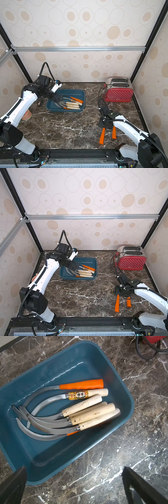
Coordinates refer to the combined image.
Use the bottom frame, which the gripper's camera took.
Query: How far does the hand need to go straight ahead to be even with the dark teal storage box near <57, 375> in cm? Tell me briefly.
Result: 28.4 cm along the approach axis.
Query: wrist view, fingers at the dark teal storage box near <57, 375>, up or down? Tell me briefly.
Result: Should be up.
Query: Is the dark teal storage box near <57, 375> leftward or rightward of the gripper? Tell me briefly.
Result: Should be left.
